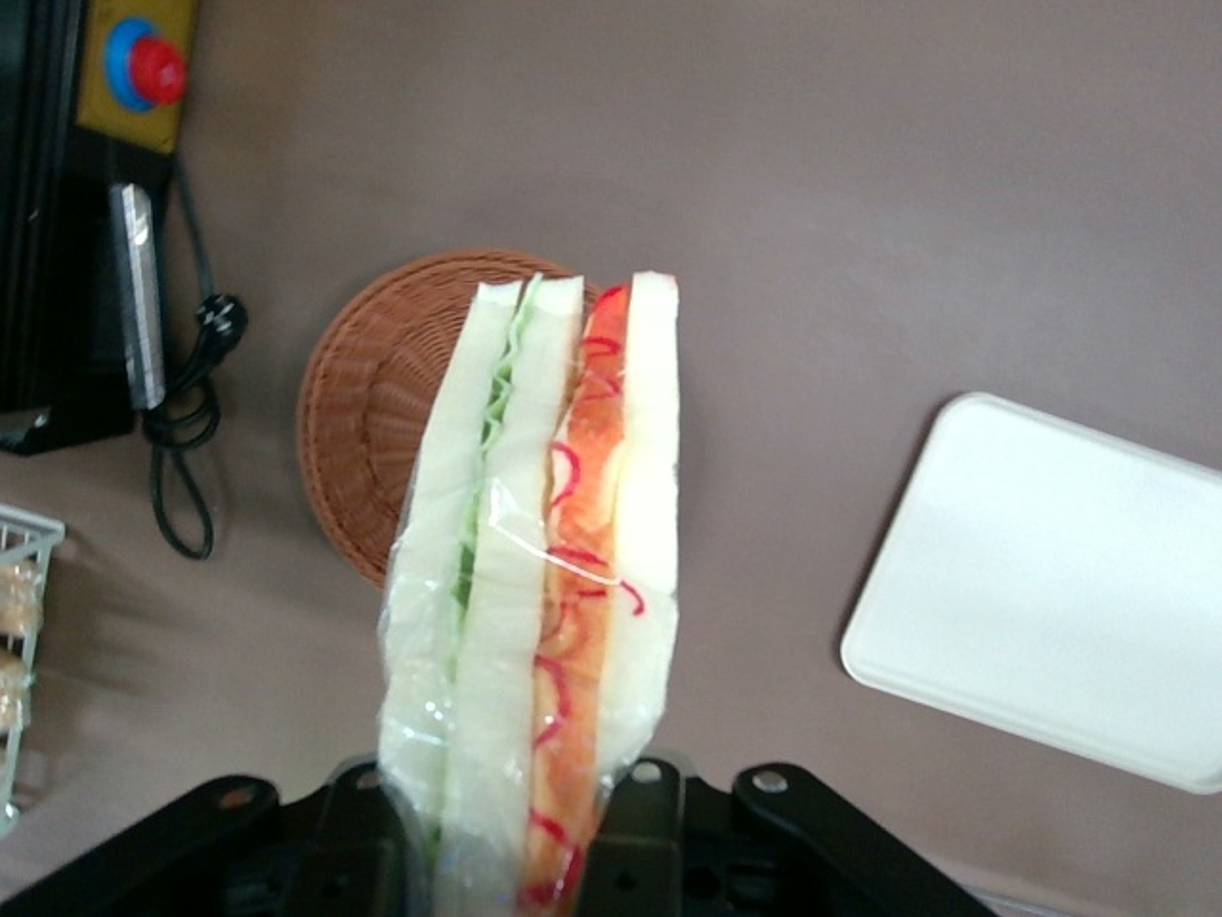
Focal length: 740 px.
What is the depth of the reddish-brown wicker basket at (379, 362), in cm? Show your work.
Physical span ≈ 24.6 cm
Edge pixels: (317, 517), (482, 248)
Span in pixels = √((482 − 317)² + (517 − 248)²) = 316 px
Depth = focal length × physical span / span in pixels = 740 × 24.6 / 316 = 57.6 cm
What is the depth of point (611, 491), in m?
0.133
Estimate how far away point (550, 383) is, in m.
0.150
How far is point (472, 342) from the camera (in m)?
0.162
